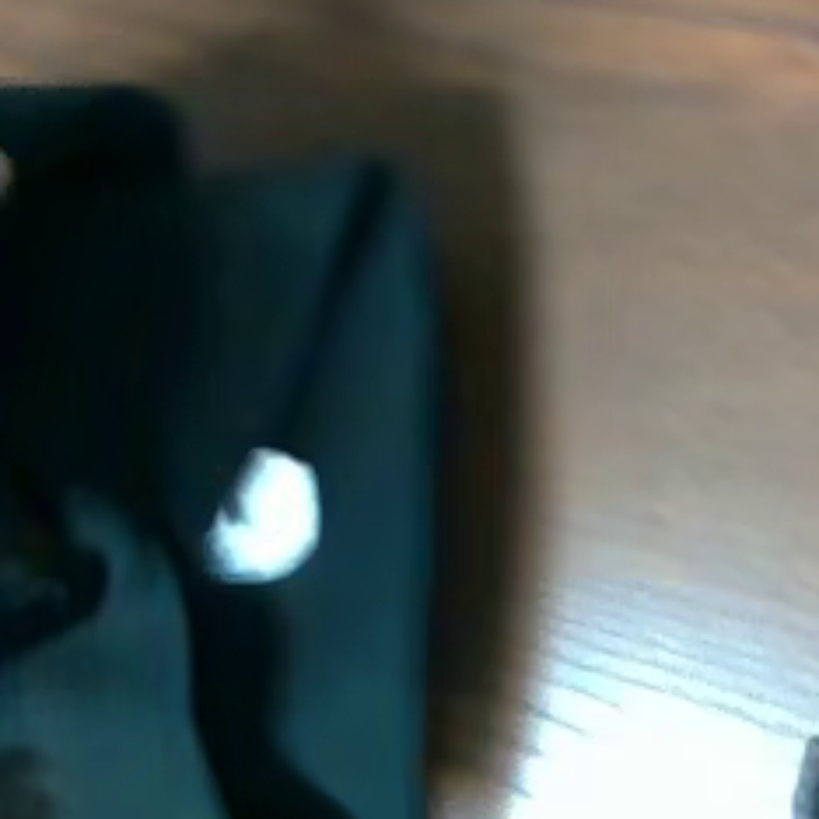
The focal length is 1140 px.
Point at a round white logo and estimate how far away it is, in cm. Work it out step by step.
Location: (260, 516)
Endpoints: (240, 582), (300, 463)
Span in pixels = √((300 - 240)² + (582 - 463)²) = 133 px
True span ≈ 3.2 cm
Distance from the camera = focal length × true span / span in pixels = 1140 × 3.2 / 133 = 27.4 cm
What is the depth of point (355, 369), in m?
0.258
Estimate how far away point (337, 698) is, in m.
0.259
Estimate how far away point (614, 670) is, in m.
0.257
